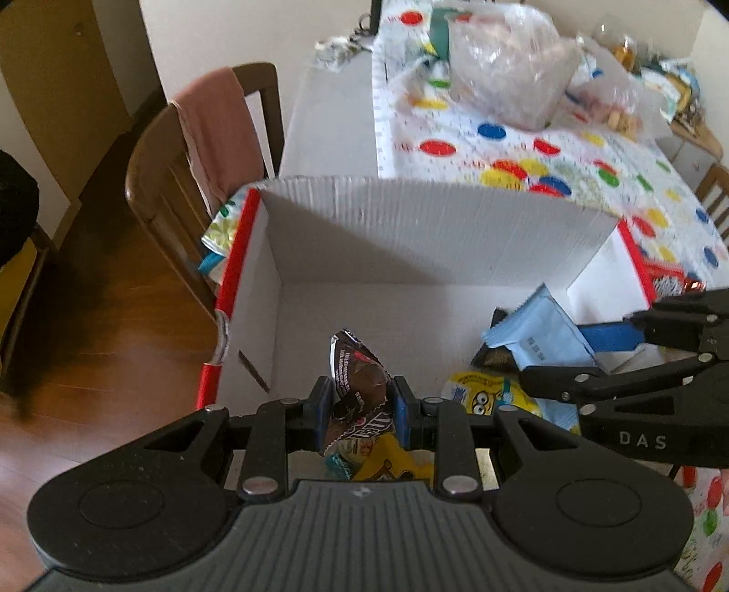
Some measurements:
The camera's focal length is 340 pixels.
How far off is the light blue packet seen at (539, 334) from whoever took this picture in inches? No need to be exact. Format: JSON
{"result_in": 7}
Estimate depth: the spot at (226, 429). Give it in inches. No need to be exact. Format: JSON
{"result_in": 3}
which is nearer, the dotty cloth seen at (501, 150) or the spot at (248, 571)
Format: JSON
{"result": "spot at (248, 571)"}
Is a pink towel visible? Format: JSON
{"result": true}
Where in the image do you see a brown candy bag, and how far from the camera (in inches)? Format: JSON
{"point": [358, 394], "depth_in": 5}
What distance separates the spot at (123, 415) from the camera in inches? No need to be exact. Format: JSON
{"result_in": 35}
